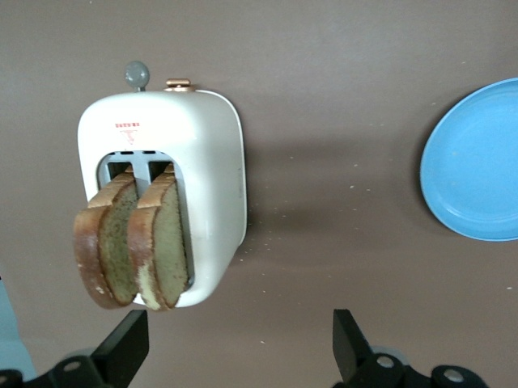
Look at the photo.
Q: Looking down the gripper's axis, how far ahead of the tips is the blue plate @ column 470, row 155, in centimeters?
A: Approximately 23.3 centimeters.
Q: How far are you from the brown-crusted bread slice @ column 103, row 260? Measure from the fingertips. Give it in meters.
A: Approximately 0.138 meters.
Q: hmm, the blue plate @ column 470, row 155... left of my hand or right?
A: Right.
